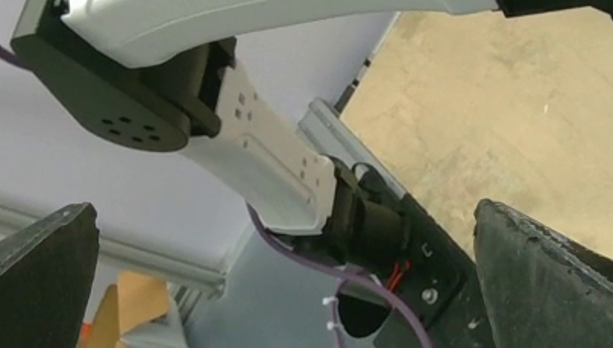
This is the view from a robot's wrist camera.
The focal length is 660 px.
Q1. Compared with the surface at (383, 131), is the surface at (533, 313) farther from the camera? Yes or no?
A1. No.

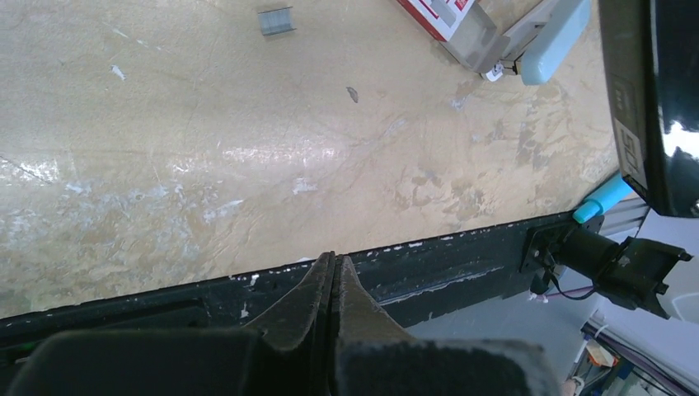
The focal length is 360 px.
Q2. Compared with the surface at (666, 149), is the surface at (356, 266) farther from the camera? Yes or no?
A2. Yes.

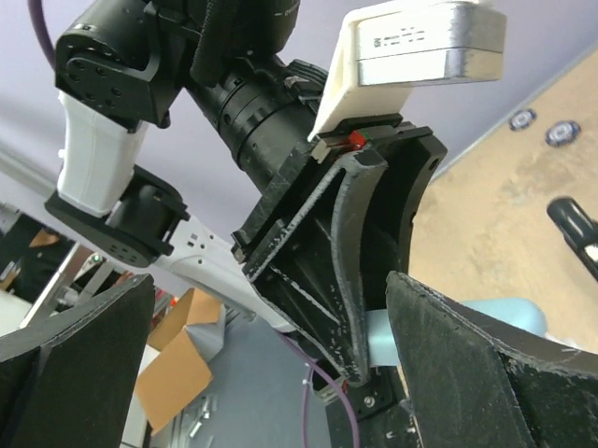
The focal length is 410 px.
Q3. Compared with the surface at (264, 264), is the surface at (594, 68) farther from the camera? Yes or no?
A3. Yes.

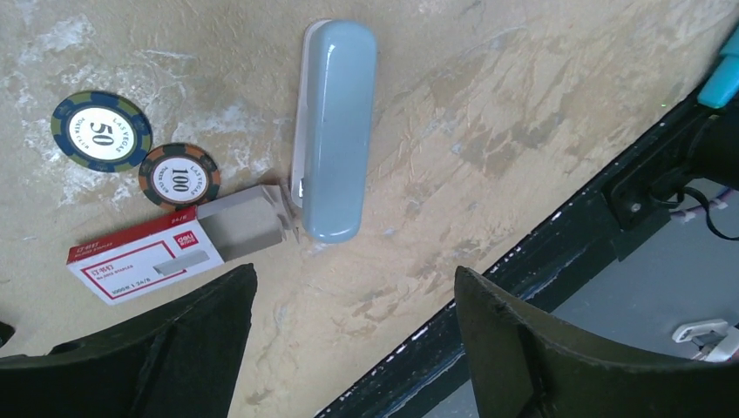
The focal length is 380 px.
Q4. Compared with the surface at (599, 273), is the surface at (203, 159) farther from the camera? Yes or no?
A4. No.

